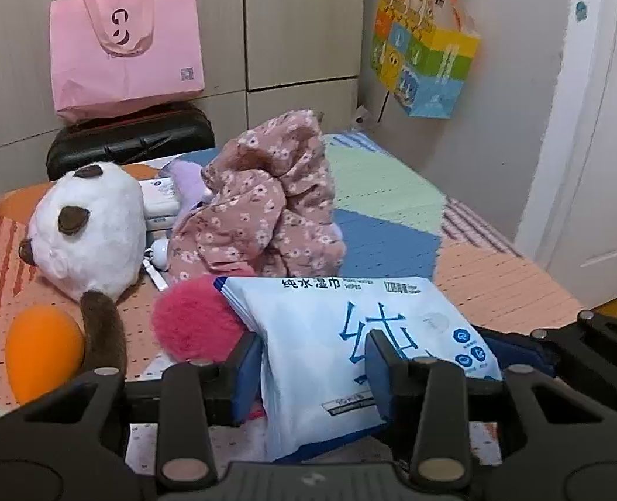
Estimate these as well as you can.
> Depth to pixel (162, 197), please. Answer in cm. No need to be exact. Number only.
29
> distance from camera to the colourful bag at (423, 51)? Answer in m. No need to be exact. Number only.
0.75
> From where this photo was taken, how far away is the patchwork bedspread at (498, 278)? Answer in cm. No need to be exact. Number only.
27
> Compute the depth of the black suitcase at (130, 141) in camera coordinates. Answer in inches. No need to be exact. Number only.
30
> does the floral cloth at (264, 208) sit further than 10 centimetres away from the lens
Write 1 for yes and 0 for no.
1
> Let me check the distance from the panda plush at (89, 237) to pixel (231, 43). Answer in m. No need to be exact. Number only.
0.90
